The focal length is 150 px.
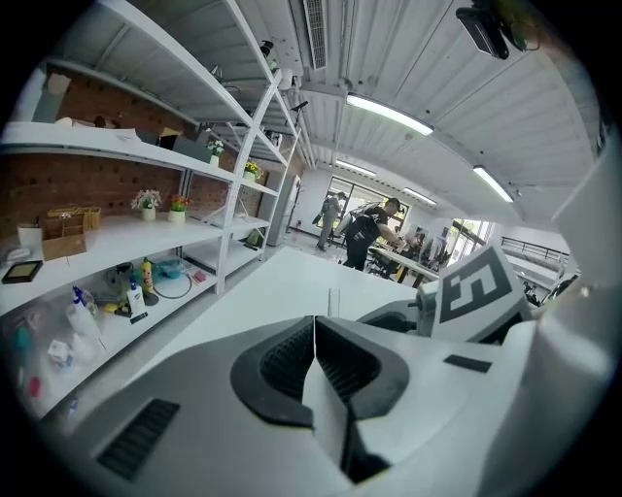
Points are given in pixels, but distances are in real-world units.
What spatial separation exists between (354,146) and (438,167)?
7.040 feet

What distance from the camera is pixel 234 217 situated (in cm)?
157.4

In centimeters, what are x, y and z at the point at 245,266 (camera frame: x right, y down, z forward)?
(-90.3, 26.6, 185.5)

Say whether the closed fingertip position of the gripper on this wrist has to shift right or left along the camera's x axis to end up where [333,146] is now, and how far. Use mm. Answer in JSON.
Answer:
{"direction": "right", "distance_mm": 560}

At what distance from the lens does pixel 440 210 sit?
4601mm

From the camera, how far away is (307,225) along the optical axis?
17.102 ft

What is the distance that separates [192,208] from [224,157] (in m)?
0.723

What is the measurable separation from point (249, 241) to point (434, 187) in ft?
16.842

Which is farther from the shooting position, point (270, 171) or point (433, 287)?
point (270, 171)

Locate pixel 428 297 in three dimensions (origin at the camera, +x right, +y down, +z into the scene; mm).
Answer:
(102, 45, 107)

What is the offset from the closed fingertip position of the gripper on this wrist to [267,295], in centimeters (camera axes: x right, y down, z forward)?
(-9.6, 4.2, 16.1)

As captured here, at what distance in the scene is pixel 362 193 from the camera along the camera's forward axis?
4.808 meters

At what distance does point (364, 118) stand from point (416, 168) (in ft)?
6.480

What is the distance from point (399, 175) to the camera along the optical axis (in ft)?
11.419

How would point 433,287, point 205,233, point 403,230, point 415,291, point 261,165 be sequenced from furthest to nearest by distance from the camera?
1. point 403,230
2. point 261,165
3. point 205,233
4. point 415,291
5. point 433,287

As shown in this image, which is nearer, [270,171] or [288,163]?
[288,163]

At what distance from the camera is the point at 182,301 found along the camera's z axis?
75.1 centimetres

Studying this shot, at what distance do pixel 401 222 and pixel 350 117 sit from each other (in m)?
4.030

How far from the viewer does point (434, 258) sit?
527.3cm

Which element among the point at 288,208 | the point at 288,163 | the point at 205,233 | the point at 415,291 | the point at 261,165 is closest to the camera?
the point at 415,291

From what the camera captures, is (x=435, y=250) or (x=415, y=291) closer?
(x=415, y=291)

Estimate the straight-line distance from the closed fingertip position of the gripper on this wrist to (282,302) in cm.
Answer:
17.7

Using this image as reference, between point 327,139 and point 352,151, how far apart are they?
767 mm

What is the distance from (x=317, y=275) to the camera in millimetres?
438

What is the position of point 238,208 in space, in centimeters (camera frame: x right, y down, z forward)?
(-114.9, -59.8, 209.4)

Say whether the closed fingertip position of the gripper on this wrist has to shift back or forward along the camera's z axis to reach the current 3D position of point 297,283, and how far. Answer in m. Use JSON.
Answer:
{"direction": "forward", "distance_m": 0.242}

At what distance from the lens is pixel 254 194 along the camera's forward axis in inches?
101.51
